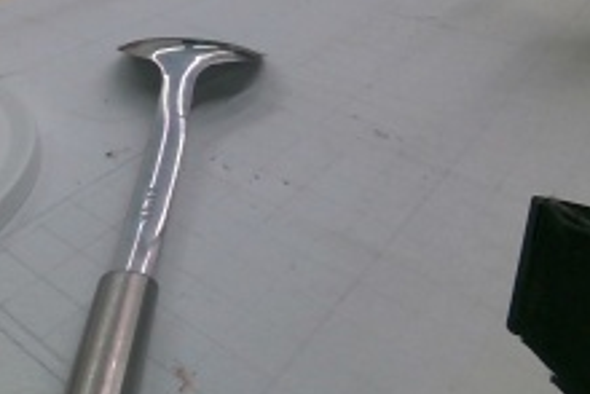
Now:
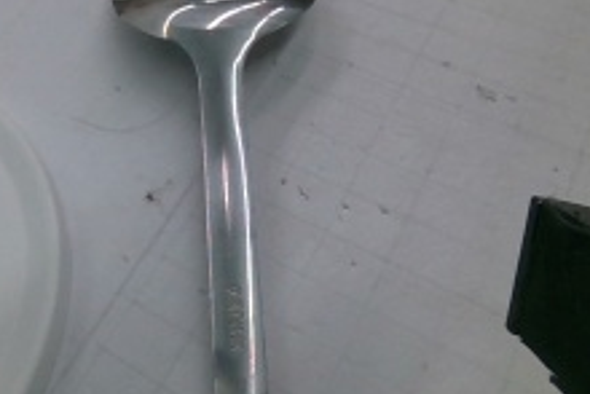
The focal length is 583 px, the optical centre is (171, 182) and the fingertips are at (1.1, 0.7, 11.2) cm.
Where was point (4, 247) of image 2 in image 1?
out of view
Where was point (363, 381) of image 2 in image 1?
[240, 268]
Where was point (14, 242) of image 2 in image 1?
out of view
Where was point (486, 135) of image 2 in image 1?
[376, 154]
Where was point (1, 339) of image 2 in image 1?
out of view
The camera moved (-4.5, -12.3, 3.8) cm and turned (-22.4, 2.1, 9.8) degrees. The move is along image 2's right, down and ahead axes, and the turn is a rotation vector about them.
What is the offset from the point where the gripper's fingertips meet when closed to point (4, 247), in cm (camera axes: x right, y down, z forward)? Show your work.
In image 1: out of view, so can't triangulate
Depth ≈ 20.9 cm
Right of the camera = (x − centre x) × depth / focal length = (4 − 171) × 20.9 / 583 = -6.0 cm
Down from the camera = (y − centre y) × depth / focal length = (247 − 182) × 20.9 / 583 = 2.3 cm
From the fingertips = (right, down, depth) − fingertips = (-6.0, 2.3, 20.9) − (1.1, 0.7, 11.2) = (-7.1, 1.6, 9.7) cm
Between the fingers? no
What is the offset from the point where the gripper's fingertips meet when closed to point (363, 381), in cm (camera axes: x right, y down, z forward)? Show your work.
In image 1: (240, 268)
Lens distortion: small
Without the rotation = (240, 268) rotated by (22.4, -2.1, -9.8) degrees = (214, 26)
Disparity in y = 26 − 381 = -355 px
Pixels from centre = 26 − 182 = -156 px
Depth = (focal length × move down − pixels from centre × move ahead) / disparity = (583 × (-12.3) − (-156) × 3.8) / (-355) = (-7170.9 − (-592.8)) / (-355) = -6578.1 / (-355) = 18.5 cm
Right of the camera = (x − centre x) × depth / focal length = (363 − 171) × 18.5 / 583 = 6.1 cm
Down from the camera = (y − centre y) × depth / focal length = (381 − 182) × 18.5 / 583 = 6.3 cm
From the fingertips = (right, down, depth) − fingertips = (6.1, 6.3, 18.5) − (1.1, 0.7, 11.2) = (5.0, 5.6, 7.3) cm
Between the fingers? no
